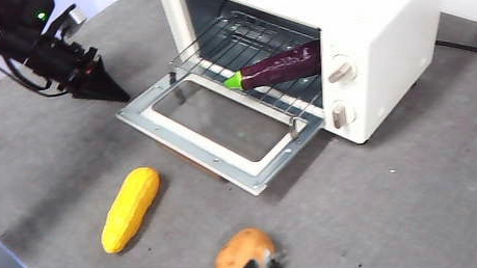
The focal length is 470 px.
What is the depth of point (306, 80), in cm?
71.5
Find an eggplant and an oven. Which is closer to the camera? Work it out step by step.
Eggplant: at (279, 67), depth ≈ 65.1 cm
Oven: at (360, 6), depth ≈ 55.7 cm
Compare the depths: 55.7 < 65.1
Answer: oven
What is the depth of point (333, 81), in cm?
57.3
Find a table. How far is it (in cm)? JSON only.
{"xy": [464, 192], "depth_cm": 62.1}
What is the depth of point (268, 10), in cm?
58.5
